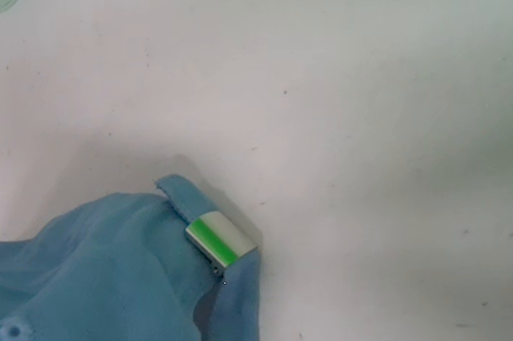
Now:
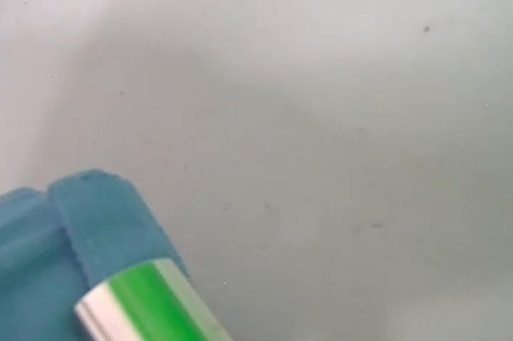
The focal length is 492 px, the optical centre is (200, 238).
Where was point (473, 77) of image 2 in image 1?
[309, 118]
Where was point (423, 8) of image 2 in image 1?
[285, 81]
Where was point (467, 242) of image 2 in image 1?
[309, 208]
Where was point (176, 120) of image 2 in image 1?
[148, 150]
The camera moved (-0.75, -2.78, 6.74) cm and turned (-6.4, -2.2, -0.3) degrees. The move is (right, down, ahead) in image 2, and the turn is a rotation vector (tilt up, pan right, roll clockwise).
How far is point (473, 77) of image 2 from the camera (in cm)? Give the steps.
Match in image 1: (309, 118)
Lens distortion: small, but non-square pixels can throw off triangulation
Estimated depth ≈ 9.1 cm
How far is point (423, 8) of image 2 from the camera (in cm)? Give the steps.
Match in image 1: (285, 81)
Lens distortion: small, but non-square pixels can throw off triangulation
Estimated depth ≈ 9.8 cm
